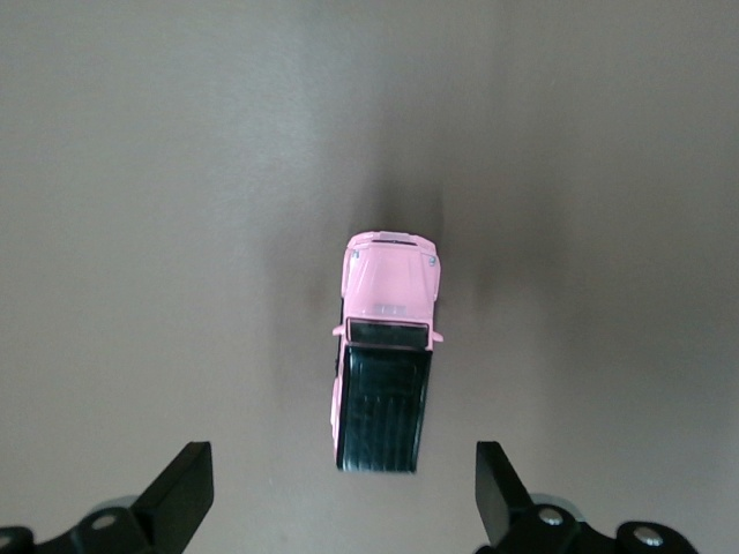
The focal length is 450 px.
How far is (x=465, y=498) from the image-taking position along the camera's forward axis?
294mm

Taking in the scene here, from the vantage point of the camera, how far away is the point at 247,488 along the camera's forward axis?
288mm

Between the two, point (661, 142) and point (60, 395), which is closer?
point (661, 142)

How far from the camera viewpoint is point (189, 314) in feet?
0.844

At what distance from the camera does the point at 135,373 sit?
0.870 feet

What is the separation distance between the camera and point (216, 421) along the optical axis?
0.900 ft

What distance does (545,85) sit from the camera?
8.96 inches

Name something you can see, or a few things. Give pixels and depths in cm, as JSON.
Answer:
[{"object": "whole toy", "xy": [385, 352], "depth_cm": 21.7}]

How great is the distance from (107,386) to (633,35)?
0.347 meters

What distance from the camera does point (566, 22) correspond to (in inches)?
8.65

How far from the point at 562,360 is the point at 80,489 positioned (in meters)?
0.314

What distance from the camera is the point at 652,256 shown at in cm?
25.2

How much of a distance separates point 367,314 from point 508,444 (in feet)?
0.460

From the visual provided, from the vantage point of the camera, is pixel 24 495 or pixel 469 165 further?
pixel 24 495

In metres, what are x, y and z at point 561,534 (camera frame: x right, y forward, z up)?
(0.041, 0.097, -0.056)

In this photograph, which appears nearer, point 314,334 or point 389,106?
point 389,106

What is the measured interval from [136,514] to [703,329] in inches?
11.75

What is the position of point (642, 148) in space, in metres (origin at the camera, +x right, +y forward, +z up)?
(0.143, 0.236, 0.071)
